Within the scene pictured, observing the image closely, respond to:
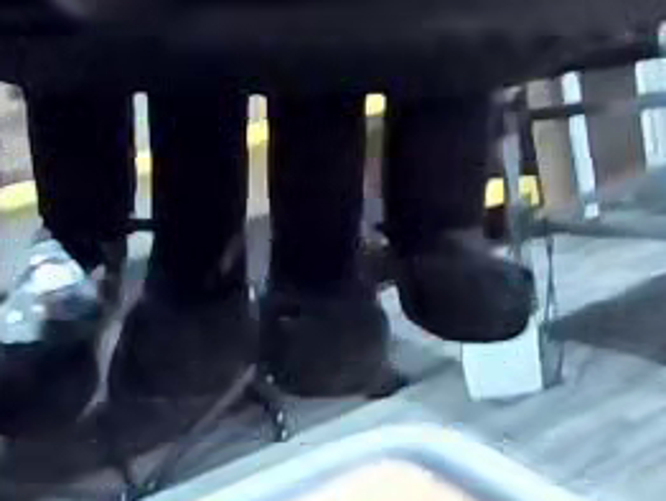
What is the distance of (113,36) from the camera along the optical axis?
5.8 centimetres

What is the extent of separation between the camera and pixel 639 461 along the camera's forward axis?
133.3 centimetres

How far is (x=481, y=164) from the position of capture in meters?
0.11

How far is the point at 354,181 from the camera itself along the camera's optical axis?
102mm

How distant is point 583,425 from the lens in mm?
1452

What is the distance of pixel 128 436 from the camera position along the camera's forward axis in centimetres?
9.2

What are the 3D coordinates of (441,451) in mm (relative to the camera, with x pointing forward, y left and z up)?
(394, -52, -100)

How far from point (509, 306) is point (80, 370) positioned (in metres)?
0.06

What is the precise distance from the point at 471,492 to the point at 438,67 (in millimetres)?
317

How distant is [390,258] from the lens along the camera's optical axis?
0.375 feet

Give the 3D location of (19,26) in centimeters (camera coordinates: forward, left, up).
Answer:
(5.6, 2.4, 1.7)

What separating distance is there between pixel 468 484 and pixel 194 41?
333 millimetres

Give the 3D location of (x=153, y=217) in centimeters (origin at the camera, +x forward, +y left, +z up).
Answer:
(9.6, 2.3, 0.4)

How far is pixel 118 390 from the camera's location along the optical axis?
0.09 meters

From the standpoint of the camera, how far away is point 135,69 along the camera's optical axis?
6.5 cm

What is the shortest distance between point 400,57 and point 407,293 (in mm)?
51
